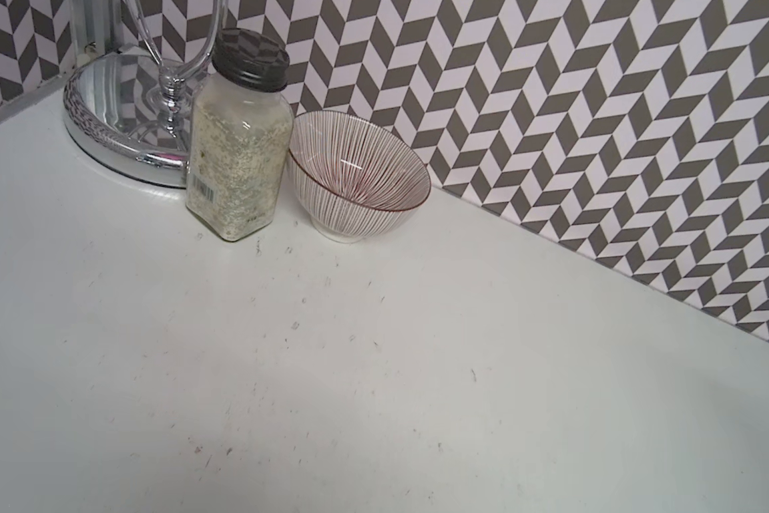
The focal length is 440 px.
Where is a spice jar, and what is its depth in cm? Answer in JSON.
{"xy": [242, 115], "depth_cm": 25.9}
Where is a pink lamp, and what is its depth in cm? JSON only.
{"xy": [127, 99], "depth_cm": 35.3}
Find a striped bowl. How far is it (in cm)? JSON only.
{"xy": [362, 182], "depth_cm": 38.2}
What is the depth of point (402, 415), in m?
0.28
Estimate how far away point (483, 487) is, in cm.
27.2
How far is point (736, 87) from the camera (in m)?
0.40
